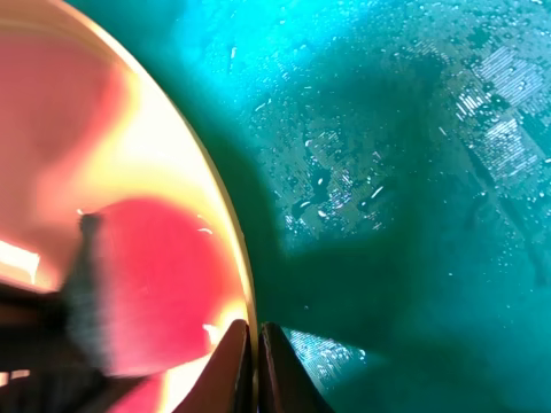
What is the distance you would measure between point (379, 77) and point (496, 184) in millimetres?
35

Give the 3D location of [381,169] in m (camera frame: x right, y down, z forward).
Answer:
(0.025, -0.009, 0.090)

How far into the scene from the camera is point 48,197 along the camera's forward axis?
0.118 meters

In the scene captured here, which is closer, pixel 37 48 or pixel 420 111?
pixel 420 111

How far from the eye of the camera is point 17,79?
0.383 feet

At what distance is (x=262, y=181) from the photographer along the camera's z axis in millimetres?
99

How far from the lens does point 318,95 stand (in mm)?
92

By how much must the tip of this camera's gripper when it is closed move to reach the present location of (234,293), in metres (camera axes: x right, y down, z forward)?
(-0.006, -0.010, 0.009)

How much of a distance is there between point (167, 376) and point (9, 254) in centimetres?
6.9

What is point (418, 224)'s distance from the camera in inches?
3.56

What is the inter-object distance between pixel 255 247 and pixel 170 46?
60 millimetres

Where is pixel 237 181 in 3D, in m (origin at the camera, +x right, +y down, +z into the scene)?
(-0.011, -0.007, 0.101)

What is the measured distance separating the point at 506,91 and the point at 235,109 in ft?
0.203

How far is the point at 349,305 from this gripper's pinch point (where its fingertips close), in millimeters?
27

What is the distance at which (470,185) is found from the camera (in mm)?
86

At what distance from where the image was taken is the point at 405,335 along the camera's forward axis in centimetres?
9.6

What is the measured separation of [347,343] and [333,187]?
42 mm

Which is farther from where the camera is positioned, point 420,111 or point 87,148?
point 87,148

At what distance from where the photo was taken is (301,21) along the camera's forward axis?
0.090 meters

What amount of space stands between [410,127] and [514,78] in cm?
2.2

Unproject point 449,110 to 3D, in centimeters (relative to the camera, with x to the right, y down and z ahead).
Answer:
(3.9, -2.1, 8.5)

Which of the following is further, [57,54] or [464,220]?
[57,54]

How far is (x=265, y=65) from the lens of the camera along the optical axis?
0.094 m

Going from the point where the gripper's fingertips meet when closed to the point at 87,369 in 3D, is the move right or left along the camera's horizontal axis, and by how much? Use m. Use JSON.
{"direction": "left", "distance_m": 0.045}
